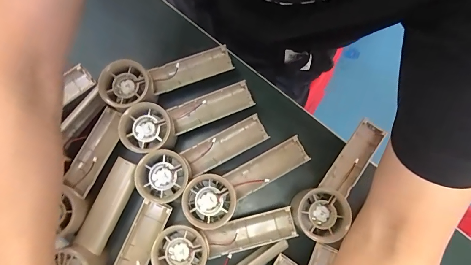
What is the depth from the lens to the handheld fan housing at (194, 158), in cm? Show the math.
Edges: (144, 197), (260, 122)
Actual span across the view ≈ 16.2 cm
Apparent span = √((260 - 144)² + (197 - 122)²) = 138 px
Focal length ≈ 300 px
Depth = focal length × actual span / apparent span = 300 × 16.2 / 138 = 35.2 cm
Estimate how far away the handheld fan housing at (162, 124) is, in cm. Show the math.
Edges: (119, 138), (246, 82)
Actual span across the view ≈ 16.6 cm
Apparent span = √((246 - 119)² + (138 - 82)²) = 139 px
Depth = focal length × actual span / apparent span = 300 × 16.6 / 139 = 35.8 cm
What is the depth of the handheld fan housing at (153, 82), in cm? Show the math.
Edges: (97, 90), (229, 56)
Actual span across the view ≈ 16.8 cm
Apparent span = √((229 - 97)² + (90 - 56)²) = 136 px
Depth = focal length × actual span / apparent span = 300 × 16.8 / 136 = 37.1 cm
